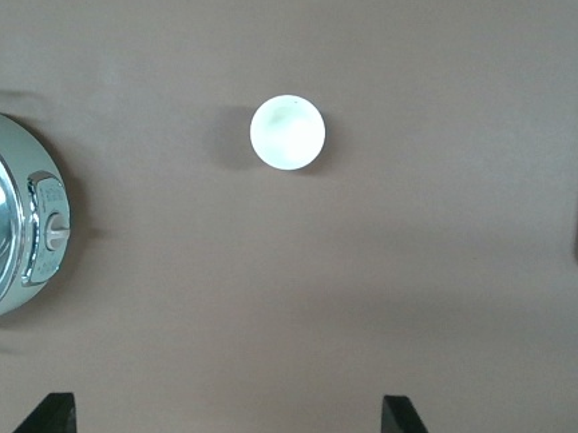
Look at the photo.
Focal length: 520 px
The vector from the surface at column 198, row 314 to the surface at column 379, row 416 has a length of 10.4 in.
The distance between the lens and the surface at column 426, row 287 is 25.5 in.
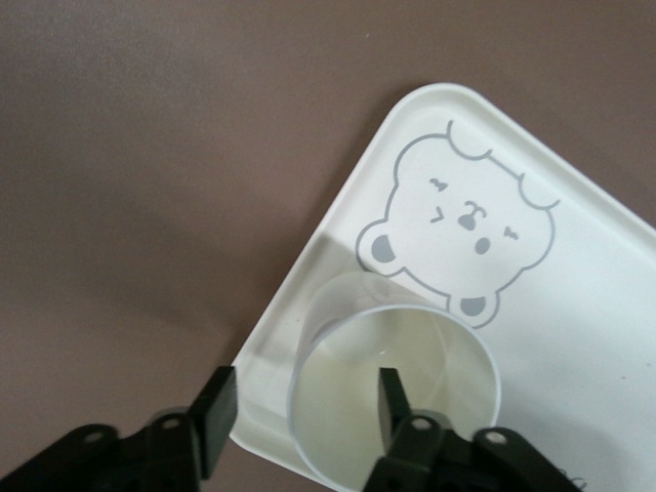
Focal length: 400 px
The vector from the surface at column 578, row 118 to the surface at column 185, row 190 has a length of 8.3 in.
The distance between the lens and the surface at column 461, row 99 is 7.7 in.
